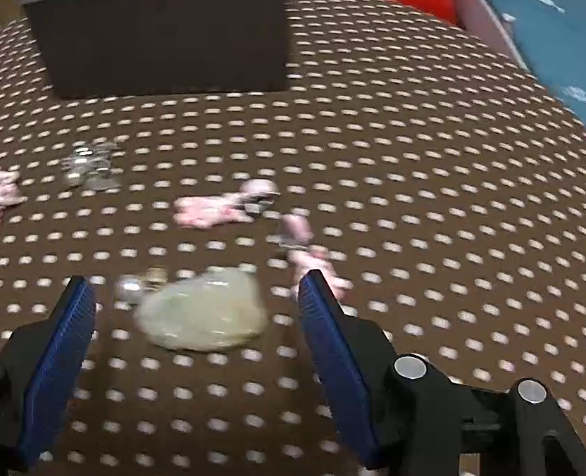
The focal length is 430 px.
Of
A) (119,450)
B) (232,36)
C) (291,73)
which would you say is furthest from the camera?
(291,73)

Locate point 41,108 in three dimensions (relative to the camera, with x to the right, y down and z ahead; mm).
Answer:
(-147, -76, 219)

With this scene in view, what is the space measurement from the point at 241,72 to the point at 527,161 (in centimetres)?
16.3

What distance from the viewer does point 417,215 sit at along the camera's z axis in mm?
187

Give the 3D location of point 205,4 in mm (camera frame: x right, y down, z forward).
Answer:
(-38, -110, 182)

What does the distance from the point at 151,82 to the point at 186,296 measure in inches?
5.19

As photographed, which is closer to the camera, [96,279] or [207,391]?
[207,391]

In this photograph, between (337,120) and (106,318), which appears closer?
(106,318)

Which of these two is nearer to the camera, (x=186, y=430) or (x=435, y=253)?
(x=186, y=430)

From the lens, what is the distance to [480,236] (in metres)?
0.18

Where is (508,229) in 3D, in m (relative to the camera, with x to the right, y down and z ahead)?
(0.101, -0.001, 0.184)

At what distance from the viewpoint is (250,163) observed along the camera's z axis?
199 millimetres

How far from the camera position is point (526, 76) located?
0.835 ft

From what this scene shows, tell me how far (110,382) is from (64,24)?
0.18m

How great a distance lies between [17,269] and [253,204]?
10.5 centimetres

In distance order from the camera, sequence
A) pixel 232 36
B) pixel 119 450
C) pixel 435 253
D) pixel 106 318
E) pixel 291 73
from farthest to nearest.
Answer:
1. pixel 291 73
2. pixel 232 36
3. pixel 435 253
4. pixel 106 318
5. pixel 119 450

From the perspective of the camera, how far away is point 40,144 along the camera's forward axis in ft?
0.66

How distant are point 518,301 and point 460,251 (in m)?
0.03

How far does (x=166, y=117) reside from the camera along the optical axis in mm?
217

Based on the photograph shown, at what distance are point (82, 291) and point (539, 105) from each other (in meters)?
0.27

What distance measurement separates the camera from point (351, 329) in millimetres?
97

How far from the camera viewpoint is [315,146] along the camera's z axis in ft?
0.68

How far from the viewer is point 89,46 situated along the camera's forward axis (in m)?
0.20
